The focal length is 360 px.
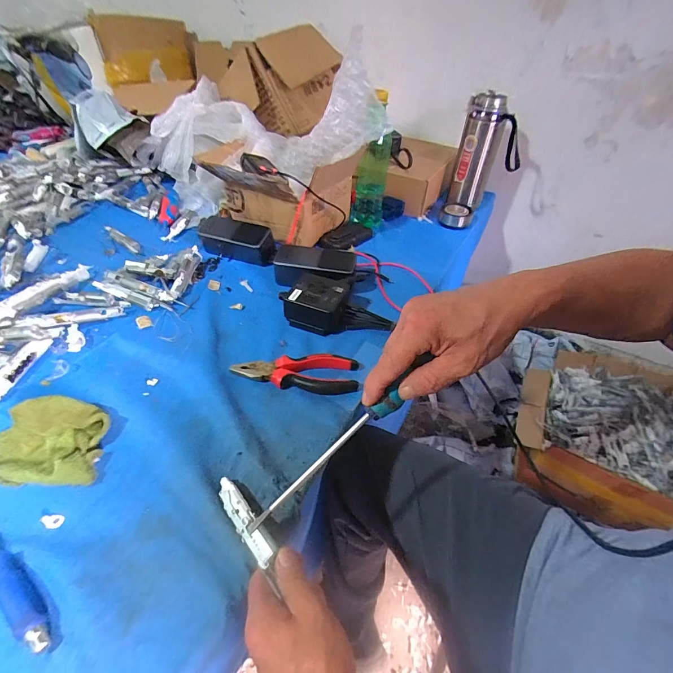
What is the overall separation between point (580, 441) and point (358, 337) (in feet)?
2.209

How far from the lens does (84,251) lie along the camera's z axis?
2.141ft

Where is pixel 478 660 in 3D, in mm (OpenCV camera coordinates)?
(142, 325, 358)

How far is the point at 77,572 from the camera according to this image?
0.297 metres

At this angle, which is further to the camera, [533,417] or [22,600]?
[533,417]

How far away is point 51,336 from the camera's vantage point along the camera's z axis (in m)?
0.472

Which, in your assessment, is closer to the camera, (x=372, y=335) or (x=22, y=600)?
(x=22, y=600)

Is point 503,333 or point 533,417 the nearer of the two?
point 503,333

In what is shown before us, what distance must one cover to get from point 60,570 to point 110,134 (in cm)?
79.8

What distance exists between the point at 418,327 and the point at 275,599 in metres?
0.238

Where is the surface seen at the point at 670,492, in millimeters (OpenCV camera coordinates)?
(698, 326, 748)

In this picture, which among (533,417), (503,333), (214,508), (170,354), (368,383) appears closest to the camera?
(503,333)

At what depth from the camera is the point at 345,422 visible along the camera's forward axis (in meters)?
0.414

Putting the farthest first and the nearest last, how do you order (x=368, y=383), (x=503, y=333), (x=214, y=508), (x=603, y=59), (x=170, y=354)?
(x=603, y=59), (x=170, y=354), (x=214, y=508), (x=368, y=383), (x=503, y=333)

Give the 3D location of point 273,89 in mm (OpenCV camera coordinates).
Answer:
(-131, -515, 746)

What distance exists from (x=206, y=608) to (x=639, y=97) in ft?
3.505

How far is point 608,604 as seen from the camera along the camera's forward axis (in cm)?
28.8

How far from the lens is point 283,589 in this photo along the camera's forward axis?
11.09 inches

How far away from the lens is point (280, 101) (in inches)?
29.78

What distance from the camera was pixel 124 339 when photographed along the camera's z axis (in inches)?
19.48

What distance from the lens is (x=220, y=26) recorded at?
105.2 cm

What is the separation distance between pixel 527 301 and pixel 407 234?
51.4cm

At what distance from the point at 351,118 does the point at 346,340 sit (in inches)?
15.25
